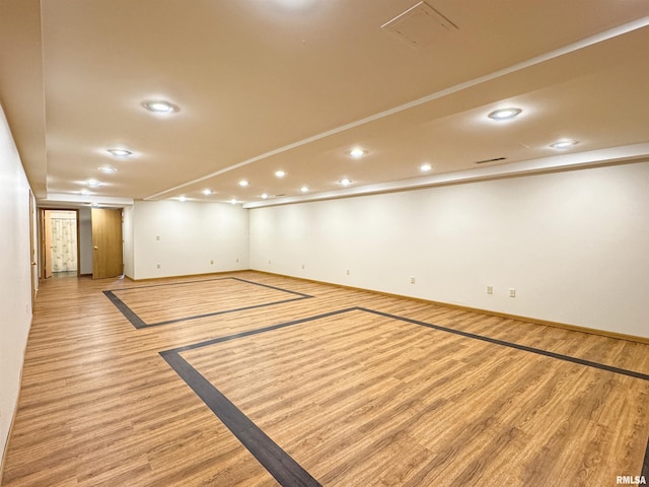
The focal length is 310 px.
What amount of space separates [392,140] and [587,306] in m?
3.72

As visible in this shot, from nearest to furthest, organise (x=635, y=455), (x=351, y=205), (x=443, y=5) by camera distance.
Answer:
1. (x=443, y=5)
2. (x=635, y=455)
3. (x=351, y=205)

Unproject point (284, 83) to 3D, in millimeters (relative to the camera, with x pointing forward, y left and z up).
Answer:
(2088, 267, 1064)

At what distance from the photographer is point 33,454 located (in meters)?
1.97

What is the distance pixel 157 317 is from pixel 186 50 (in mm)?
4559

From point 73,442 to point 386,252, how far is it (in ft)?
19.2

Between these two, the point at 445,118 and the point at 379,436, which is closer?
the point at 379,436

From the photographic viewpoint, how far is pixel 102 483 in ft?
5.73

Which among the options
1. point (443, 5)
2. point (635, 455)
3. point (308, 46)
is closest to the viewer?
point (443, 5)

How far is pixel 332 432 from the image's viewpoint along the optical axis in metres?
2.20

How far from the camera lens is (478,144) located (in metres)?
3.64

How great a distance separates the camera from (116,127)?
9.56 ft

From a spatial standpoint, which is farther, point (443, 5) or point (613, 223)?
point (613, 223)

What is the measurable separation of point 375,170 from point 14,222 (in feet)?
14.5

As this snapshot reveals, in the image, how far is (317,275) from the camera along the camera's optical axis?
8672 millimetres

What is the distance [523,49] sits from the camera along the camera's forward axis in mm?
1682

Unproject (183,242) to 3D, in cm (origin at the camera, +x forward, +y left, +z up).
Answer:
(957, 432, 2)

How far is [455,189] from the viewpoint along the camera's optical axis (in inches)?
229

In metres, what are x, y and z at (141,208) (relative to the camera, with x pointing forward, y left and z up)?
(8.85, 5.17, 0.99)

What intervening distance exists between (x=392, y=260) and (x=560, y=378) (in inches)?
158

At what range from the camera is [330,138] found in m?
3.15

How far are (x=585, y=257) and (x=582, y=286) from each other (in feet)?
1.38

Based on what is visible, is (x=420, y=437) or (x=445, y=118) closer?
(x=420, y=437)
